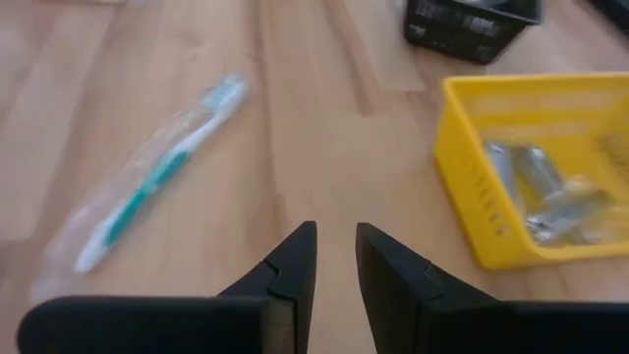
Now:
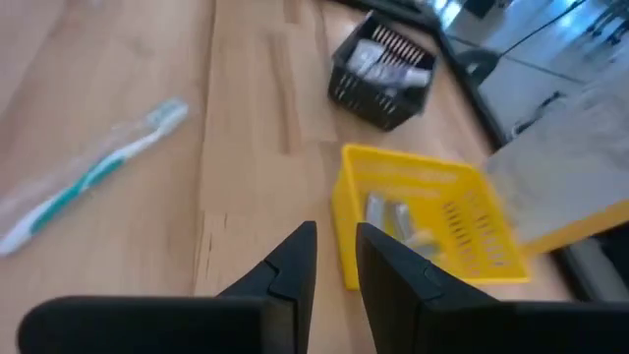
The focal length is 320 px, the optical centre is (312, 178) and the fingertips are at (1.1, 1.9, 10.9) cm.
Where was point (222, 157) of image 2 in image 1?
[292, 131]
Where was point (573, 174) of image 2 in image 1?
out of view
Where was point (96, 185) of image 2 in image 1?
[164, 184]
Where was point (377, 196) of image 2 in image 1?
[499, 141]
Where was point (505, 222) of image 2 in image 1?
out of view
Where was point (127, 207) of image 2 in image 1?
[198, 203]
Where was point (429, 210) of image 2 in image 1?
[577, 150]
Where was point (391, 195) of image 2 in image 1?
[518, 137]
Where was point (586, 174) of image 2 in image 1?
out of view
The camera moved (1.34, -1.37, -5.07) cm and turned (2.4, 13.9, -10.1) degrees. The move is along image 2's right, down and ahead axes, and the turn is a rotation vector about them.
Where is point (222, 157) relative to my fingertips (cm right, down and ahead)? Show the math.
Same point in image 1: (292, 131)
Lens distortion: small
With the camera's turn undone = (292, 131) rotated by (-2.4, -13.9, 10.1) degrees = (220, 133)
Disparity in y = 133 − 157 = -24 px
Pixels from centre = 133 − 178 = -45 px
Depth = (focal length × move down − pixels from centre × move ahead) / disparity = (320 × (-1.37) − (-45) × (-5.07)) / (-24) = (-438.4 − 228.15) / (-24) = -666.55 / (-24) = 27.8 cm
Right of the camera = (x − centre x) × depth / focal length = (222 − 312) × 27.8 / 320 = -7.8 cm
Down from the camera = (y − centre y) × depth / focal length = (157 − 178) × 27.8 / 320 = -1.8 cm
Offset = (right, down, depth) − fingertips = (-7.8, -1.8, 27.8) − (1.1, 1.9, 10.9) = (-8.9, -3.7, 16.9) cm
Would the fingertips close on that exact spot? no
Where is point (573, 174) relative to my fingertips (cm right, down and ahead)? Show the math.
Same point in image 1: out of view, so can't triangulate
Depth by eye ≈ 24.4 cm
Right of the camera ≈ 20.2 cm
Down from the camera ≈ -0.3 cm
Offset = (right, down, depth) − fingertips = (20.2, -0.3, 24.4) − (1.1, 1.9, 10.9) = (19.1, -2.2, 13.5) cm
Would the fingertips close on that exact spot? no
